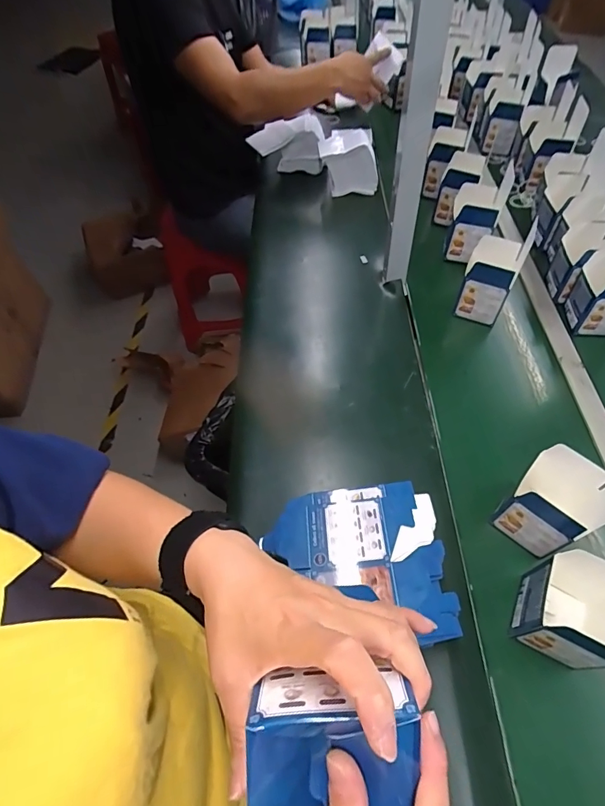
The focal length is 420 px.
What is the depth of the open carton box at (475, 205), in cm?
83.5
